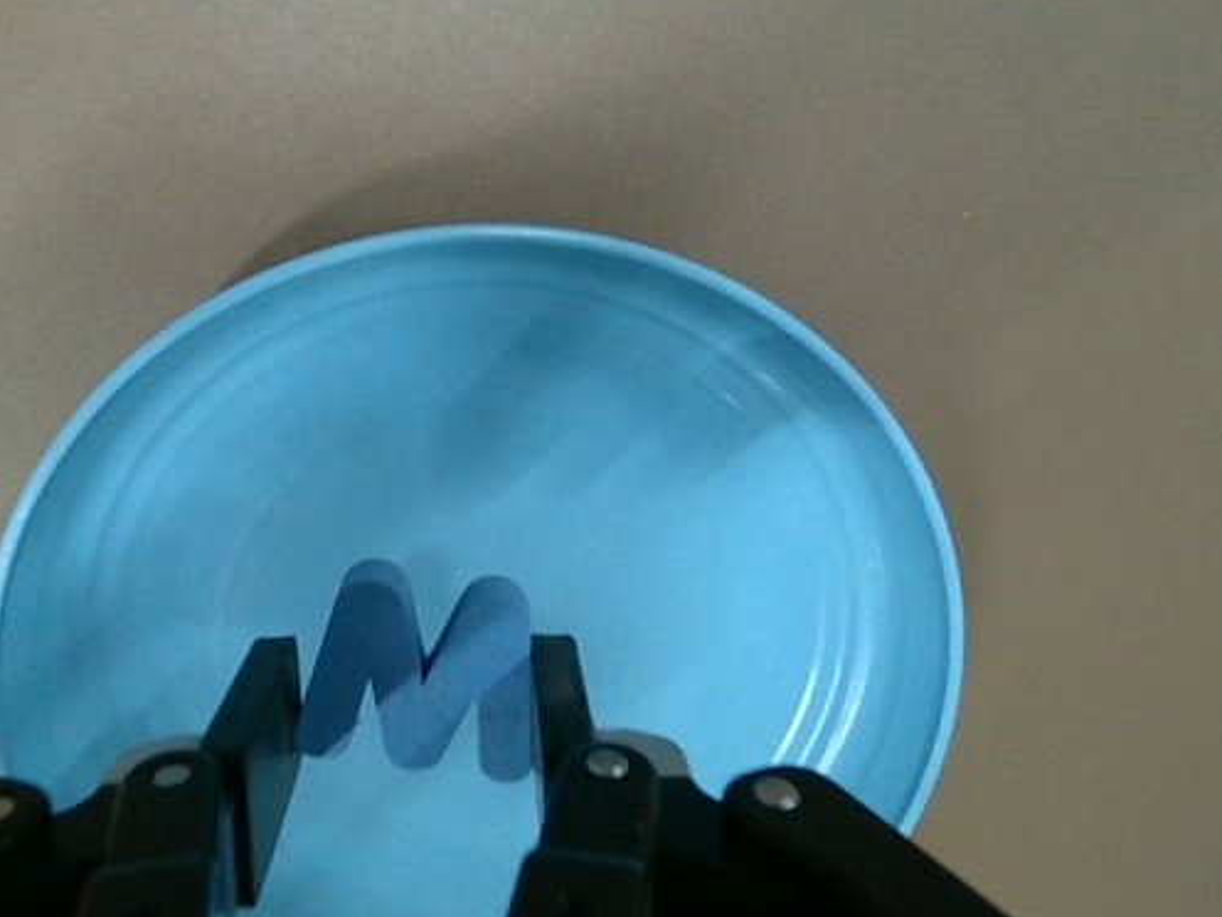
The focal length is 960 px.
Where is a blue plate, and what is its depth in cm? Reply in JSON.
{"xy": [572, 415], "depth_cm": 20.0}
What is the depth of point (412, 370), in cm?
19.5
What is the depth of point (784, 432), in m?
0.198
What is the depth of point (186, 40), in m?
0.180
